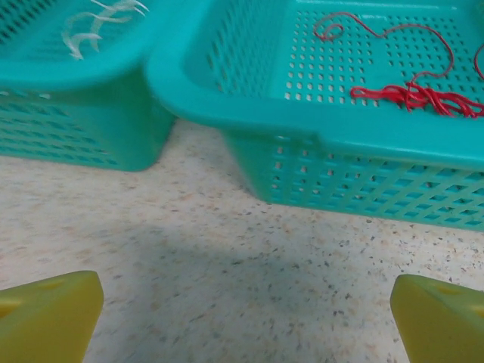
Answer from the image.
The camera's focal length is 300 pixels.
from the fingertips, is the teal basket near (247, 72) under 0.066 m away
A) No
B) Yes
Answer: A) No
